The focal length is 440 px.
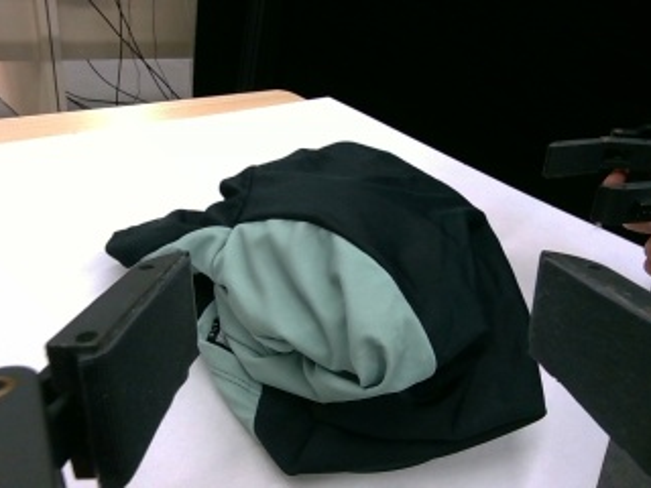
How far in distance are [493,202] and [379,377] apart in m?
0.407

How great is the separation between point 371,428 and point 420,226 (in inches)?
4.11

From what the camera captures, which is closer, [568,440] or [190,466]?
[190,466]

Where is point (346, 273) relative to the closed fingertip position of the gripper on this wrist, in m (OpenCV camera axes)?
(-0.001, 0.005, 0.080)

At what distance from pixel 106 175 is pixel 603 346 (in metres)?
0.415

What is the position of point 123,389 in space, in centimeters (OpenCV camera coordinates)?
(-3.0, 2.2, 6.6)

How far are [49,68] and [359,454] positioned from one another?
1748 mm

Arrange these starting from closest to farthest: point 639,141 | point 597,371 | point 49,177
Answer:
point 597,371 → point 639,141 → point 49,177

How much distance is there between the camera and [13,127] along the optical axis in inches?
18.72

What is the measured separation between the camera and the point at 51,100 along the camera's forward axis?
1.571 m

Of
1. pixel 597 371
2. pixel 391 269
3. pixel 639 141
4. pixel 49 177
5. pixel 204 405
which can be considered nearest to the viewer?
pixel 597 371

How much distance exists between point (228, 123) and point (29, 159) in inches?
9.00

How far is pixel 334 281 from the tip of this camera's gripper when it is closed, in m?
0.088

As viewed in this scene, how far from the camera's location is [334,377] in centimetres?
20.0

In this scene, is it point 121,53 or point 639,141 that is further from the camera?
point 121,53

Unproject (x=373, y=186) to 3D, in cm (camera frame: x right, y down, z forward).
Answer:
(2.8, -3.4, 26.0)

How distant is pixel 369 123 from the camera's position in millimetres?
672

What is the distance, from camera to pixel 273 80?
53.03 inches

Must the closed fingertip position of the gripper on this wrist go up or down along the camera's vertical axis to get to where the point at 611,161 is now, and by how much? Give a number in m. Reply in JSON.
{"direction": "up", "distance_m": 0.066}

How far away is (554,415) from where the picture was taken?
283 mm

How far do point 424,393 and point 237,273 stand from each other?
0.113m

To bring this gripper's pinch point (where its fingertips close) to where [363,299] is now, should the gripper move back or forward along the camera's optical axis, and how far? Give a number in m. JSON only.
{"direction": "forward", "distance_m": 0.071}

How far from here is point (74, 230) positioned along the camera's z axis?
1.085 ft

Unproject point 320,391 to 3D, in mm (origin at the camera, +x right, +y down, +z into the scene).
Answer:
(-2, 68, 204)

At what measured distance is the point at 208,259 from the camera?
0.244 metres

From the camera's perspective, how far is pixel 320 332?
0.655 ft
